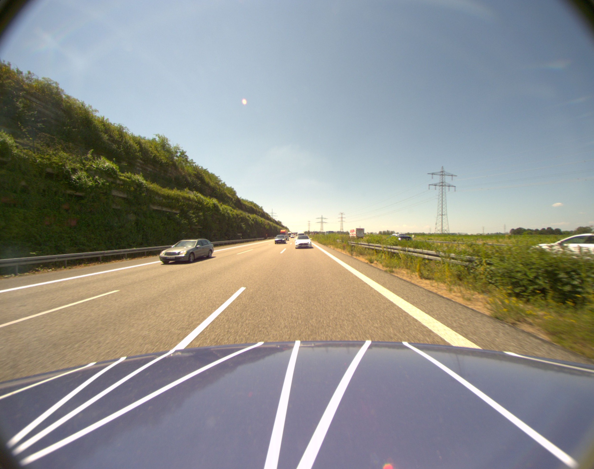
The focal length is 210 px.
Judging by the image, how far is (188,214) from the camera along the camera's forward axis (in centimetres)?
3159

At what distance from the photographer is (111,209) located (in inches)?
704

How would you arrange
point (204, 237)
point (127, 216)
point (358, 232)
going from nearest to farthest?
point (127, 216), point (204, 237), point (358, 232)

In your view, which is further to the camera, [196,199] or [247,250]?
[196,199]

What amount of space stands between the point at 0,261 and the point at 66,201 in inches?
244

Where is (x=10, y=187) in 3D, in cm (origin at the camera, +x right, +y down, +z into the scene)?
(-1654, -282, 1201)

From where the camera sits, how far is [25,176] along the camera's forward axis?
1299cm

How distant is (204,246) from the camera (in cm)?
1508

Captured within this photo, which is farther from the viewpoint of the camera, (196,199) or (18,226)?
(196,199)

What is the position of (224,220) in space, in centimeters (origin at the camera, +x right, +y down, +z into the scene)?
(-1580, -355, 4449)

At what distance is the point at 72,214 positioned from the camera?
15.3m

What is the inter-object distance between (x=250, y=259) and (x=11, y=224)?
42.9 feet

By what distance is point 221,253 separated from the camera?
66.8ft

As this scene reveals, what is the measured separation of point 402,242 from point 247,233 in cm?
5443

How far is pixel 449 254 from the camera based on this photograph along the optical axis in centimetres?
699

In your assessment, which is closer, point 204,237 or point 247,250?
point 247,250

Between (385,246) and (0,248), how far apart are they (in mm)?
19969

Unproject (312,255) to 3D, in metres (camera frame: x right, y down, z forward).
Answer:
(1.07, 1.43, 15.92)

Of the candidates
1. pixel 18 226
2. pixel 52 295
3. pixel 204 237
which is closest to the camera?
pixel 52 295

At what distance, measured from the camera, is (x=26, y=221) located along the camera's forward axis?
12.2 meters

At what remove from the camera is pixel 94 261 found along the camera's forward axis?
1524 cm

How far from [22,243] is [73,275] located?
17.5 feet

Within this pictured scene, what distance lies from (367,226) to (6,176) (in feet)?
198
